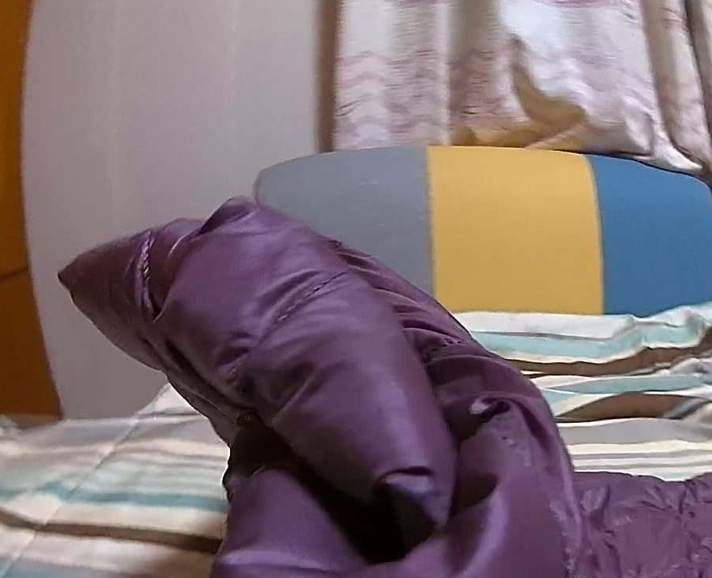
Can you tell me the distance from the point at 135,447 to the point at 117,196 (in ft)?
3.741

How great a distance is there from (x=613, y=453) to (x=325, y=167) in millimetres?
855

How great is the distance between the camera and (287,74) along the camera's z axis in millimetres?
1265

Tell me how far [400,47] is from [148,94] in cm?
74.6

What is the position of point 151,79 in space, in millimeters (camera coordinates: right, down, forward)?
(-633, -655, 1296)

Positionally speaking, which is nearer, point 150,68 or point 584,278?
point 584,278

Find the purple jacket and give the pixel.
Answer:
[357, 487]

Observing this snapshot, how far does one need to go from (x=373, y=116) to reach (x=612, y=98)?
0.590 meters

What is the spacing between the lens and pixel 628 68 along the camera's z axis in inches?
39.91

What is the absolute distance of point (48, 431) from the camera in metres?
0.513

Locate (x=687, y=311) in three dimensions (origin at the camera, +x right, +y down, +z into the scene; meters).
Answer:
(0.767, 0.022, 0.947)

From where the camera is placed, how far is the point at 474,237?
1.008 m

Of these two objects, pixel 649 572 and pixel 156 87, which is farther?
pixel 156 87

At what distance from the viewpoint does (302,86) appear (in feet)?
4.164

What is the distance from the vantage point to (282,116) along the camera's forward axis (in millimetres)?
1291

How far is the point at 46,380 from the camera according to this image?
1476mm

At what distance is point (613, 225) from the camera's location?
3.271ft
